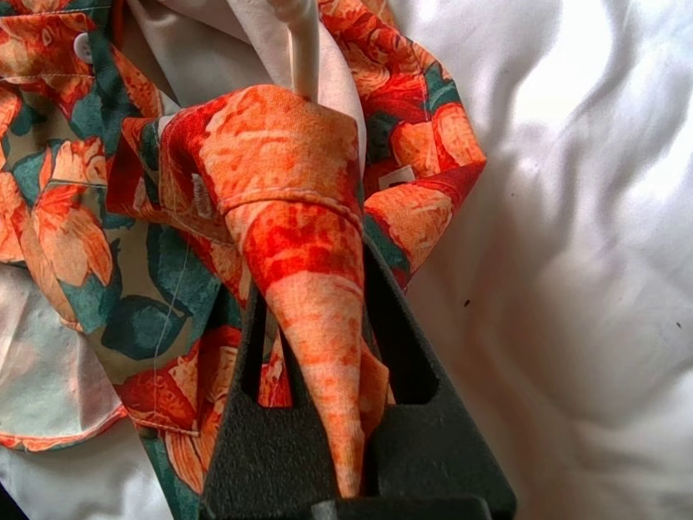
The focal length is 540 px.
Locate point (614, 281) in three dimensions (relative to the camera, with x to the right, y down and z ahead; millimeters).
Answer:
(108, 9, 235)

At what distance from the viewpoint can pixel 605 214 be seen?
0.237 meters

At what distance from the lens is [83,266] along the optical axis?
0.666 feet

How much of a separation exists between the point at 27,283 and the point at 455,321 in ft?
0.774

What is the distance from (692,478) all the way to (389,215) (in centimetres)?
17.0

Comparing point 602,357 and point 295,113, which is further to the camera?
point 602,357

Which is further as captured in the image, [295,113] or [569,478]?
[569,478]

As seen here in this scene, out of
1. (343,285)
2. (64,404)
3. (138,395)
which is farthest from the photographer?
(64,404)

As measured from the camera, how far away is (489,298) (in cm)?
25.1

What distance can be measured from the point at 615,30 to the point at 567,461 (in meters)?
0.183

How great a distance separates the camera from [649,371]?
23.0cm

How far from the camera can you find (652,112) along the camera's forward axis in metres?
0.236

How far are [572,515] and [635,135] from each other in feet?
0.529

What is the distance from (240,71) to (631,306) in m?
0.194

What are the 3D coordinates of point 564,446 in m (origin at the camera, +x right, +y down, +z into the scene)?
(0.091, 0.079, 0.242)

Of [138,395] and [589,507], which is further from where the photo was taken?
[589,507]

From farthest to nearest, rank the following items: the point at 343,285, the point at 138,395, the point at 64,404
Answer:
the point at 64,404
the point at 138,395
the point at 343,285

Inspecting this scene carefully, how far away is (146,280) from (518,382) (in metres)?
0.165

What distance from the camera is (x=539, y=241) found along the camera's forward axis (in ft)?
0.799

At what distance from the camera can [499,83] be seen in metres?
0.249

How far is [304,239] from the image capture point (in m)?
0.077

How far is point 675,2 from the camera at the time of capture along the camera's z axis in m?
0.236

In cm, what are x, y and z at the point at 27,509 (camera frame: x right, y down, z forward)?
(-20.3, 16.0, 31.8)
